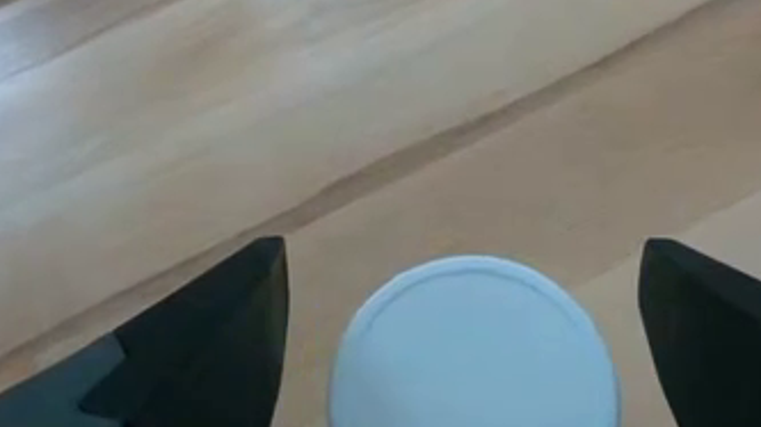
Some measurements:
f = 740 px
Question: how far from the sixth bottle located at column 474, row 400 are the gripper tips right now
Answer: ~2.3cm

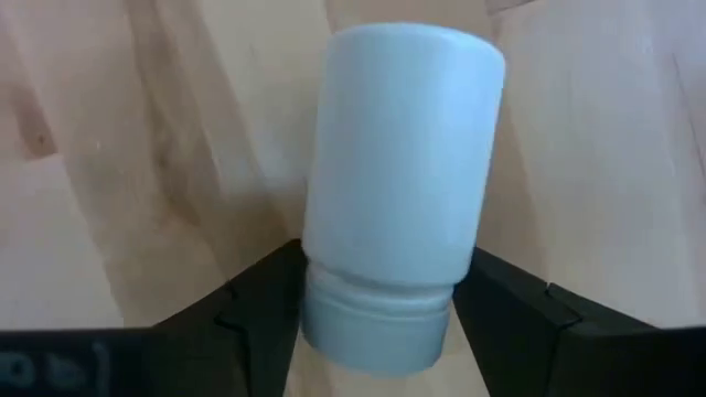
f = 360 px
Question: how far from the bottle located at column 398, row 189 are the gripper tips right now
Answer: ~4.3cm

